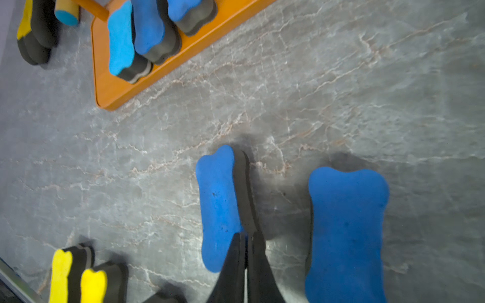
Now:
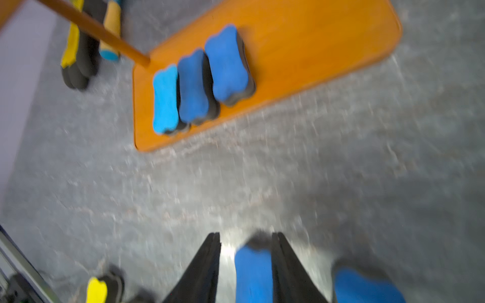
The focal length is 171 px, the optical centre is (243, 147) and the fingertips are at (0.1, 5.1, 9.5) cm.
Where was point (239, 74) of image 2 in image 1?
out of view
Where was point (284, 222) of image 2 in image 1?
[256, 145]
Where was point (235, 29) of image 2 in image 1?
out of view
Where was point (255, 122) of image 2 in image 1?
[221, 50]
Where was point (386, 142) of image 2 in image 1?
[357, 34]
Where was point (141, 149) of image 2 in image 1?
[104, 106]
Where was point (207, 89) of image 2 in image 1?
[162, 13]
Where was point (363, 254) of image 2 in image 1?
[341, 157]
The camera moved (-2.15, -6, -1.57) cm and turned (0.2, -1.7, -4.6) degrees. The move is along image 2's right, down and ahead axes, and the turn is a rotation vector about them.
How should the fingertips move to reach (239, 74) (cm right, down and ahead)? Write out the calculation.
Same point in image 1: out of view, so can't triangulate
Depth: about 15.2 cm
Right of the camera: about -0.3 cm
Down from the camera: about -6.1 cm
Offset = (right, down, depth) - fingertips = (-0.3, -6.1, 15.2) - (0.1, 5.1, 9.5) = (-0.4, -11.2, 5.7) cm
Would closing now pinch that exact spot? no
